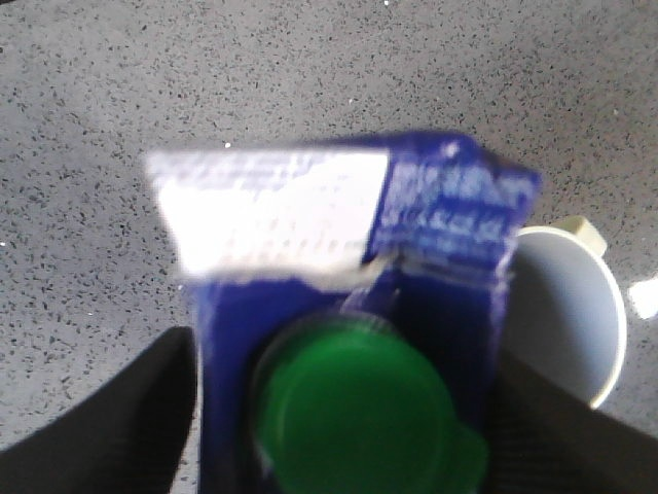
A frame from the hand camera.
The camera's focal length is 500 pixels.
Input: Does the point at column 49, row 349 or the point at column 379, row 232 sit farther from the camera? Reply in plain English.
Output: The point at column 49, row 349 is the more distant one.
Input: depth check: the point at column 113, row 170 vs the point at column 543, row 167, which is farther
Reply in plain English.
Output: Farther: the point at column 543, row 167
Input: the depth at the point at column 507, row 146? Report lengths in cm. Reply in plain English.
Output: 34.7 centimeters or so.
